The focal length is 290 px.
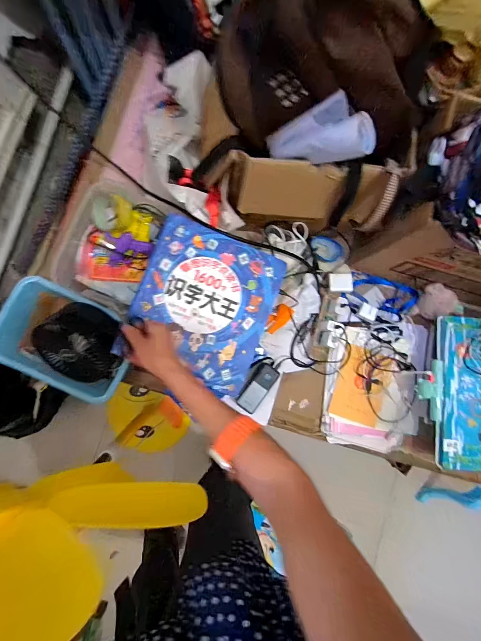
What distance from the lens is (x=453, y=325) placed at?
0.805 meters

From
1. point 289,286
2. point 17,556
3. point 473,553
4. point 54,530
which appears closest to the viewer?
point 17,556

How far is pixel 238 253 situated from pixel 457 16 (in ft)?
1.937

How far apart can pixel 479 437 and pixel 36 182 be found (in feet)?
5.386

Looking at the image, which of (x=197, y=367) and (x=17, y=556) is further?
(x=197, y=367)

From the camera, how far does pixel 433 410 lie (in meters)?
0.781

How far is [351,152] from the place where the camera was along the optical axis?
47.2 centimetres

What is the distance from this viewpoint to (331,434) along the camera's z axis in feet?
2.688

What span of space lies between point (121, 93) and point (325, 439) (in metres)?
1.129

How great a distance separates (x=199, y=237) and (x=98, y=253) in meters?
0.294

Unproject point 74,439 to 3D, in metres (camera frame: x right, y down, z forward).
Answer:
(-0.879, 0.629, 1.551)

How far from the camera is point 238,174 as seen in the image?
0.585 metres

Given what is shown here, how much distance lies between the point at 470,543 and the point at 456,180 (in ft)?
5.573

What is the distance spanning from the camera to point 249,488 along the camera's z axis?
34.2 cm

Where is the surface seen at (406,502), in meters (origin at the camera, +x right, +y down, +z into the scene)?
(0.828, 0.909, 1.462)

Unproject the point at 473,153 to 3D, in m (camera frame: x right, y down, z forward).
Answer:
(0.390, -0.279, 0.490)

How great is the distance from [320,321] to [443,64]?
23.82 inches

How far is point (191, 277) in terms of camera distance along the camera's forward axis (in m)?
0.621

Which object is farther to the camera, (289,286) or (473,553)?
(473,553)

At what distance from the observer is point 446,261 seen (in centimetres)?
68.7

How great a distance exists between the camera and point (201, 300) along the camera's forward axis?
62.3 cm

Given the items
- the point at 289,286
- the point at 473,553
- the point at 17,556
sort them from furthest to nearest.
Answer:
the point at 473,553 > the point at 289,286 > the point at 17,556
